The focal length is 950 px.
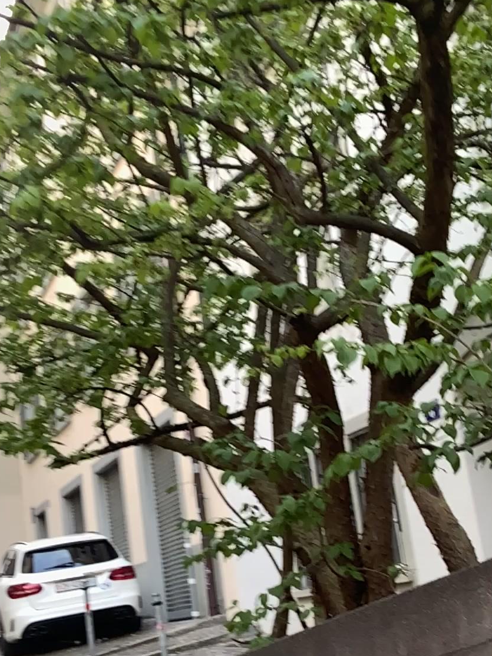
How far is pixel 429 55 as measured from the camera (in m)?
2.08

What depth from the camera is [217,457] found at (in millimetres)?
2426

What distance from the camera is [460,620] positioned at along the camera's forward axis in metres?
1.77

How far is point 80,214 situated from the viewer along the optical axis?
8.63ft

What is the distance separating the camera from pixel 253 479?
7.82 ft

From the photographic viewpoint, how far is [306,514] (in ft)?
7.03
